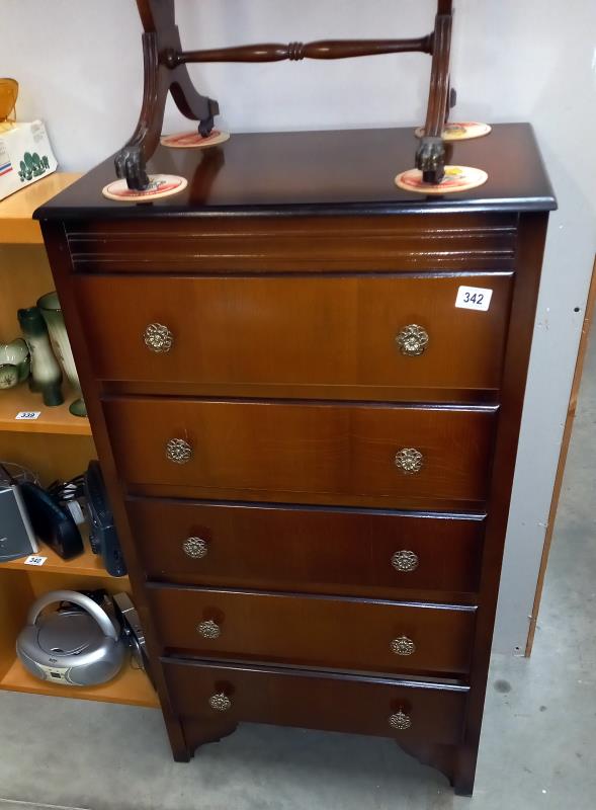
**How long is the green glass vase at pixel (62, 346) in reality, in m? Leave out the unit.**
0.22

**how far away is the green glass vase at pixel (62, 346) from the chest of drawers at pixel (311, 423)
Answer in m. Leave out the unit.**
0.56

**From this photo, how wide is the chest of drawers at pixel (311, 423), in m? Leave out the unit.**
0.62

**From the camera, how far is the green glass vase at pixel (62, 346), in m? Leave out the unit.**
1.95

